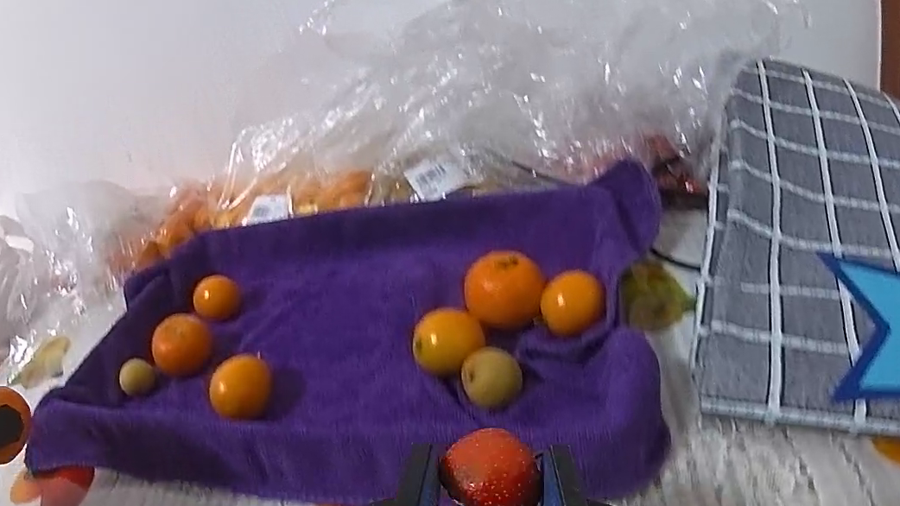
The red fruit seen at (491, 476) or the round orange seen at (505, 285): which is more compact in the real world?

the red fruit

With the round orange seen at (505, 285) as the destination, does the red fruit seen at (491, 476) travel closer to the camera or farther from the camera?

farther

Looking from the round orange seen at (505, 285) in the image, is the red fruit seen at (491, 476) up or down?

down

